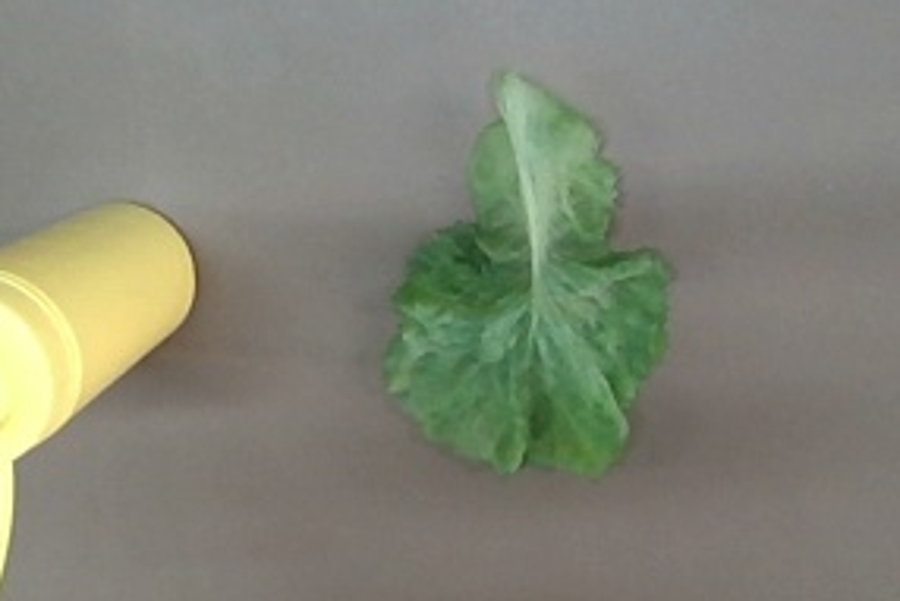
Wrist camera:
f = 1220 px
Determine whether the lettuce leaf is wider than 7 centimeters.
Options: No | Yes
Yes
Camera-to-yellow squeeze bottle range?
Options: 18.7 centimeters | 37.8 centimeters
37.8 centimeters
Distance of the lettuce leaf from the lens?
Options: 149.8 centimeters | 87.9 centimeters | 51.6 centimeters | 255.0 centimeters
51.6 centimeters
